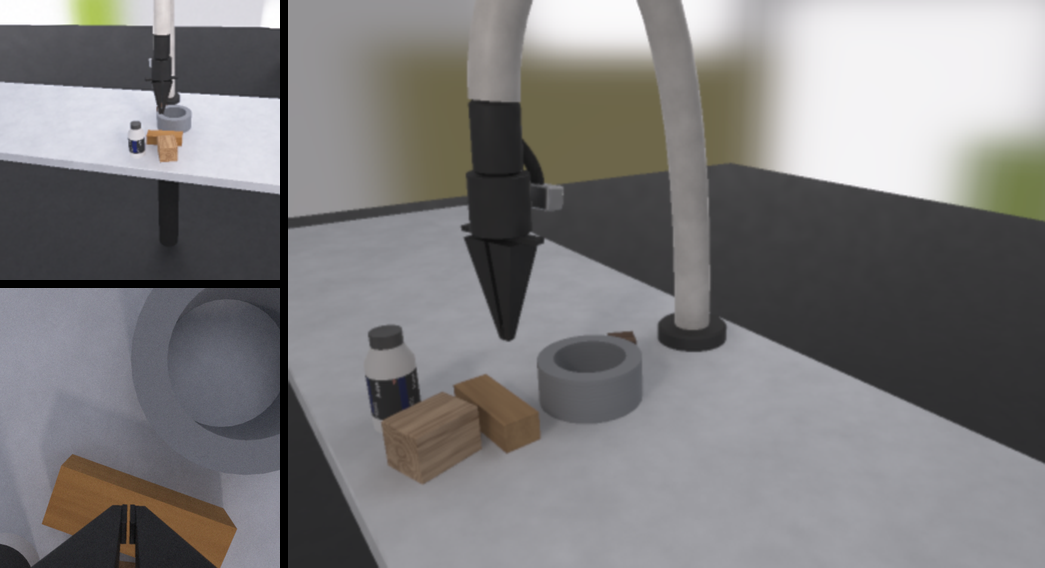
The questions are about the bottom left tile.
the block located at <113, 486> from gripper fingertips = 5.2 cm
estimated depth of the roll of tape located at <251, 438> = 15.6 cm
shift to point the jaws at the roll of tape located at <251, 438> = Right by 5.9 cm; up by 2.5 cm
